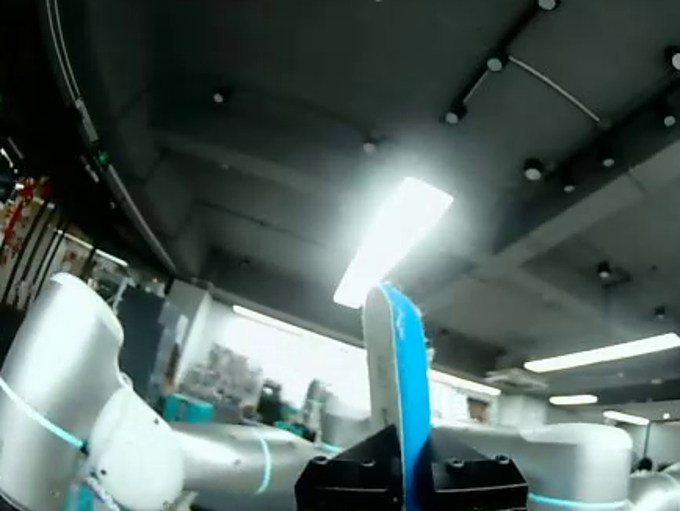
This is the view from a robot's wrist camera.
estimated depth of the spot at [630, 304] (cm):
260
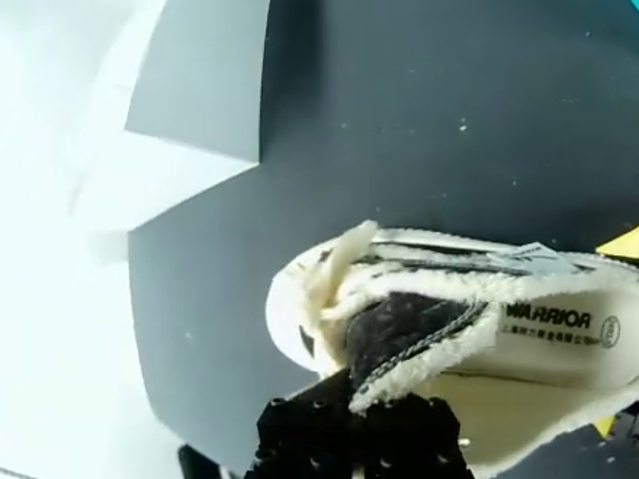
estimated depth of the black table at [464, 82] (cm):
18
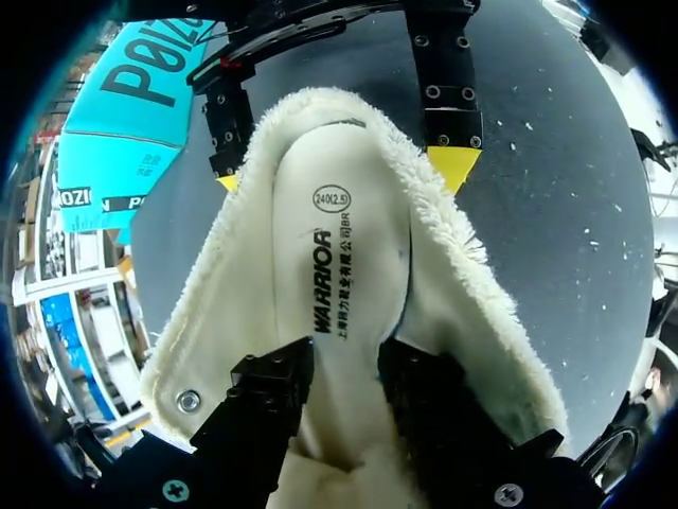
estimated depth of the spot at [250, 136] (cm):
8
